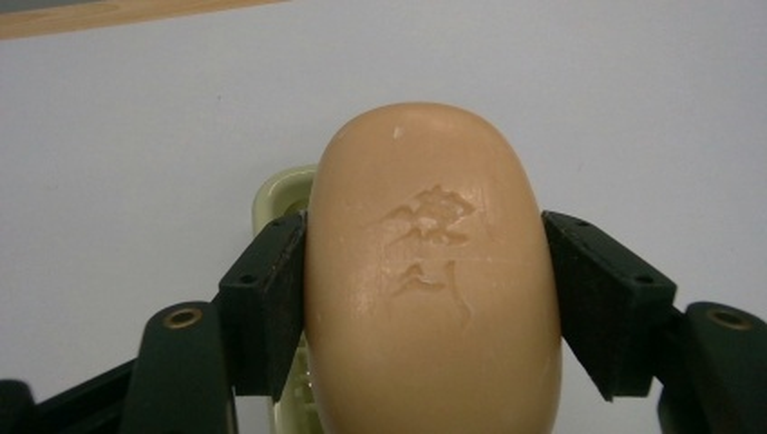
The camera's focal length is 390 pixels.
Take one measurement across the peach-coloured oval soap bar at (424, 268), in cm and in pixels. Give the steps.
Actual span ≈ 5.2 cm
Edges: (306, 268), (550, 268)
Apparent span = 550 - 306 = 244 px
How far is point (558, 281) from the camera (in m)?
0.09
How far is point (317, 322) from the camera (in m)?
0.08
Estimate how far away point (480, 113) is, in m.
0.23
